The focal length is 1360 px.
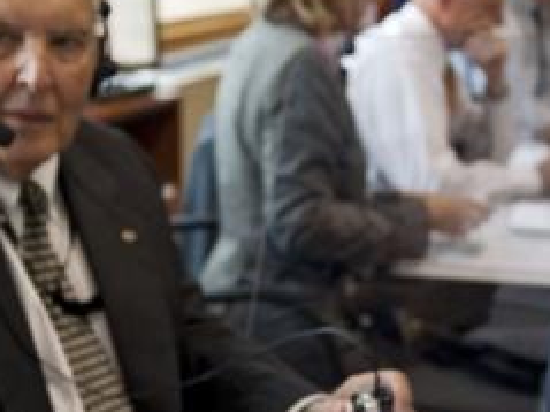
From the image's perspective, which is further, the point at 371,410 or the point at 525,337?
the point at 525,337

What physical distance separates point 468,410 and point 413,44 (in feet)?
4.90

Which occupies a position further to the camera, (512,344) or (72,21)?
(512,344)

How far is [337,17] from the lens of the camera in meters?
2.92

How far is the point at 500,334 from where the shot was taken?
2279 mm

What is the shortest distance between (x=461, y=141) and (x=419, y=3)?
44 centimetres

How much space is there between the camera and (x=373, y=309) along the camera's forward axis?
2.51 m

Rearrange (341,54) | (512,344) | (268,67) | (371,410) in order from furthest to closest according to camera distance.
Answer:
(341,54) > (268,67) > (512,344) > (371,410)

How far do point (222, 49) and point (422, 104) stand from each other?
3.39m

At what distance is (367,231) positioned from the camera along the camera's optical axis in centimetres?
267

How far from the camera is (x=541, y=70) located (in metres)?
4.76

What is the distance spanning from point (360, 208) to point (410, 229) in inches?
4.3

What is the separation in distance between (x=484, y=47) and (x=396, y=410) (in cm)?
229

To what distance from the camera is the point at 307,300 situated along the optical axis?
259cm

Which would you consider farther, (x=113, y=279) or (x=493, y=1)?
(x=493, y=1)

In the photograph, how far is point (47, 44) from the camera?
1.81 metres

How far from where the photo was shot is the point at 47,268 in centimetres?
179

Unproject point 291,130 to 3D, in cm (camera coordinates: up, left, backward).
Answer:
(15, -3, -268)

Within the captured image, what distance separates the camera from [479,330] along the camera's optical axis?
2302mm

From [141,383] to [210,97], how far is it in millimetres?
3385

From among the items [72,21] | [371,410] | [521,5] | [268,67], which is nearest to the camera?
[371,410]

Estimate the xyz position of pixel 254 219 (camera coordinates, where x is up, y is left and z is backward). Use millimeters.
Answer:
(-29, 43, -2778)

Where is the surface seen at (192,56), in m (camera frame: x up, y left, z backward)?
(0.68, 0.38, -6.24)
